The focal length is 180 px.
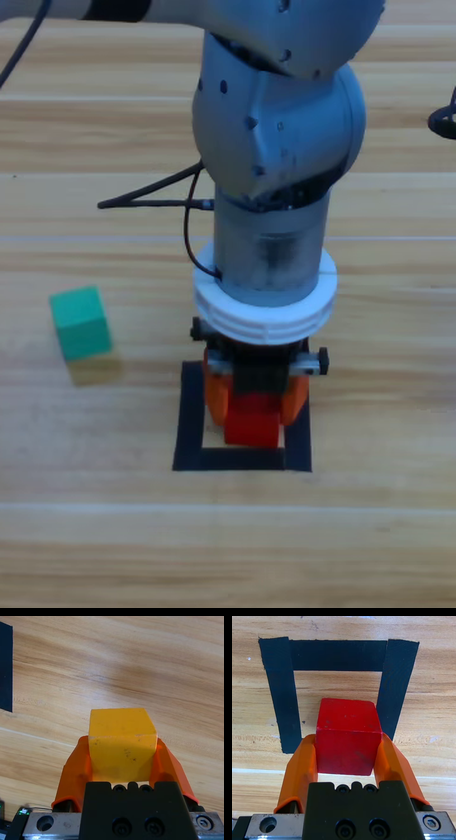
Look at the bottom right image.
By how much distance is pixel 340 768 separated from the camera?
0.438ft

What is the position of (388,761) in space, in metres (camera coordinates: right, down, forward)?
(0.026, 0.019, 0.109)

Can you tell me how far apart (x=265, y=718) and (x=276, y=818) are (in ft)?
0.319

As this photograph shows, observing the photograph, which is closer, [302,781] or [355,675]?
[302,781]

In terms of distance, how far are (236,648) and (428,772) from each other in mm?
202

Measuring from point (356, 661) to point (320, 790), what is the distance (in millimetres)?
88

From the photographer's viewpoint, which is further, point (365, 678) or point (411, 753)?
point (411, 753)

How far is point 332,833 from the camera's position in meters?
0.062

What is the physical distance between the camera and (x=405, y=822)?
0.067 m

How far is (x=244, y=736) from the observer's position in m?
0.165

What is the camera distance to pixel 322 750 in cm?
12.2

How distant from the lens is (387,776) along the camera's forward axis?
10.6 cm

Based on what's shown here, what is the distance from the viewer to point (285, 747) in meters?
0.173

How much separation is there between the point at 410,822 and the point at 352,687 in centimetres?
9.6

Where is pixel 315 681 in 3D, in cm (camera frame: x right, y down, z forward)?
(-2.1, -3.4, 13.3)

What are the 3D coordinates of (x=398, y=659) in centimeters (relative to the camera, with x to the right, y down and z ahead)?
(3.6, -4.6, 12.4)

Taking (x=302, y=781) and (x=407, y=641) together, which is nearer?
(x=302, y=781)

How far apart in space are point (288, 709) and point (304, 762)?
0.057m

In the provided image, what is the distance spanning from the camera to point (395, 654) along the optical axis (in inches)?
4.82

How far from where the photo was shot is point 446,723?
0.155m

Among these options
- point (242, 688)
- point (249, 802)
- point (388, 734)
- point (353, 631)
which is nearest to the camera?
point (353, 631)

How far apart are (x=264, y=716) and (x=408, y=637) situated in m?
0.122

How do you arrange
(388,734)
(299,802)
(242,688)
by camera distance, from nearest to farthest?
(299,802) → (242,688) → (388,734)
